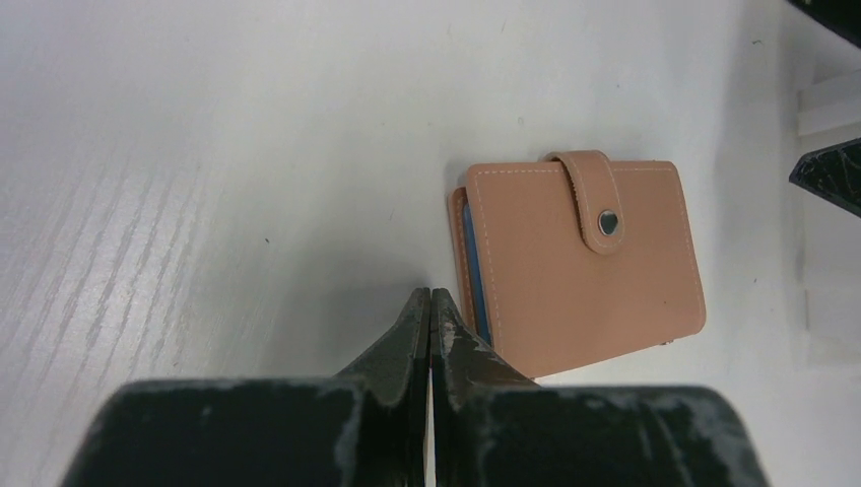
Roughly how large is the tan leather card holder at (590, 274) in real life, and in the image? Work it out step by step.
True size ≈ 7.7 cm
Opposite edges: (559, 153), (591, 362)
Apparent size = sqrt((591 - 559)^2 + (362 - 153)^2) = 211 px
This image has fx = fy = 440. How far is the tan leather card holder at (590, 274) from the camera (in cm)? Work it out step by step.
Depth = focal length * true size / apparent size = 440 * 7.7 / 211 = 16.1 cm
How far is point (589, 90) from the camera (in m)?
0.192
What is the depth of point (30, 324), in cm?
10.7
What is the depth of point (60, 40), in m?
0.113
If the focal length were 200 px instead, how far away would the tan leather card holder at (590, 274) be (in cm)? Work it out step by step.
Depth = focal length * true size / apparent size = 200 * 7.7 / 211 = 7.3 cm
